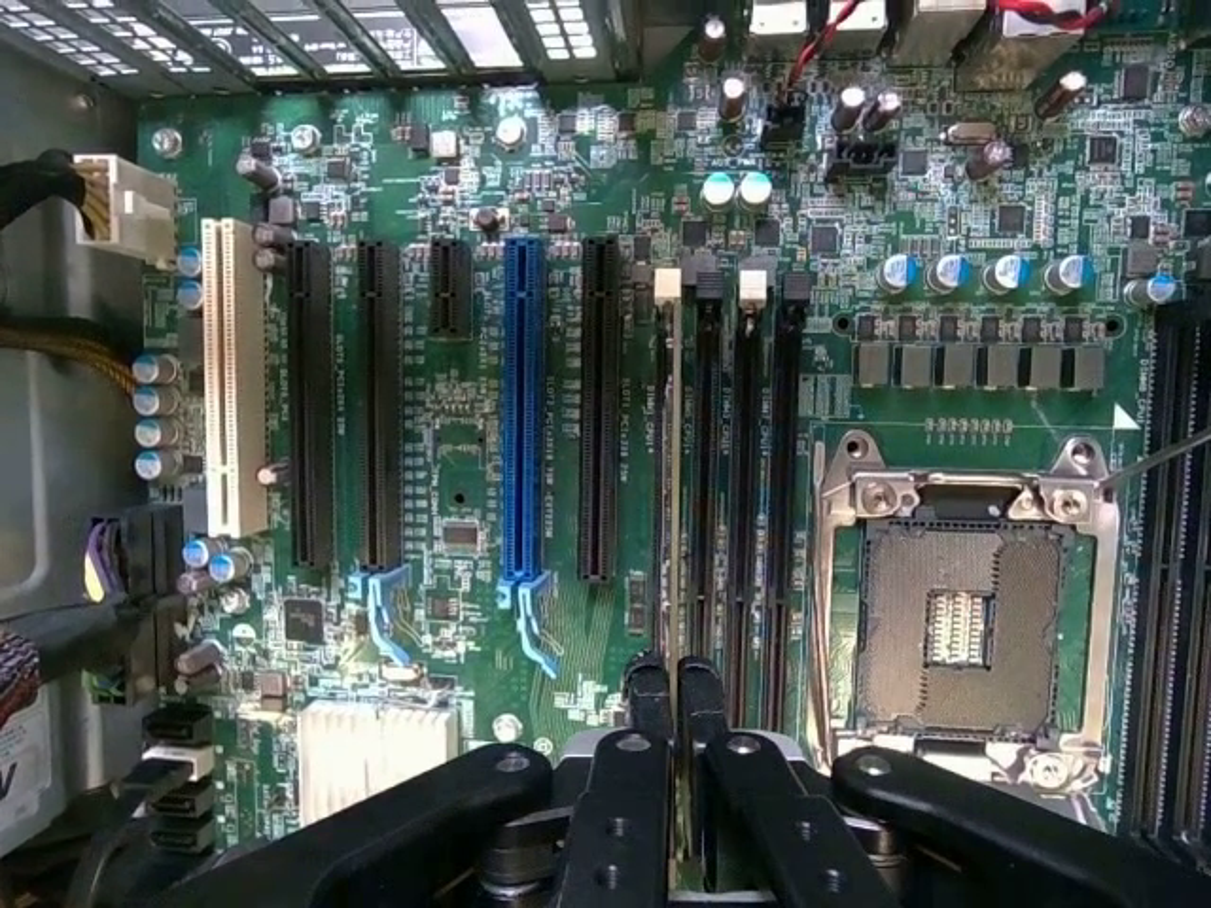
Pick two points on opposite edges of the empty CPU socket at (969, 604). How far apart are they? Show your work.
Actual span ≈ 7.3 cm
Opposite edges: (826, 601), (1114, 608)
Span in pixels = sqrt((1114 - 826)^2 + (608 - 601)^2) = 288 px
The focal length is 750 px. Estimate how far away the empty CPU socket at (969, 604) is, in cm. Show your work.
Depth = focal length * actual span / span in pixels = 750 * 7.3 / 288 = 19.0 cm
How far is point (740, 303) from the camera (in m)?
0.179
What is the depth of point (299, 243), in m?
0.198
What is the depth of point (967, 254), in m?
0.188
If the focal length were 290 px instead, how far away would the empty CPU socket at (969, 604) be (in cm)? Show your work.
Depth = focal length * actual span / span in pixels = 290 * 7.3 / 288 = 7.4 cm
